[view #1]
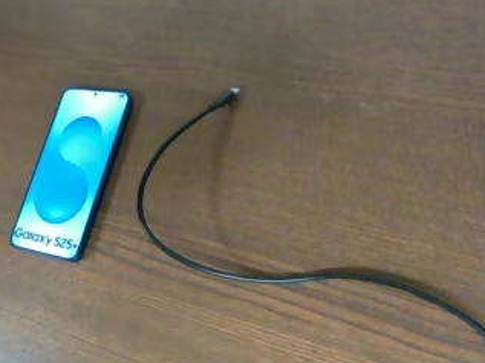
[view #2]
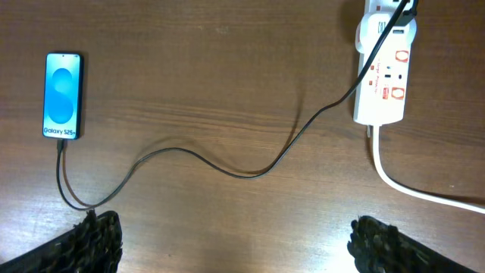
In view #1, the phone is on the left.
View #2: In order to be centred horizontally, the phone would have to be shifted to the right.
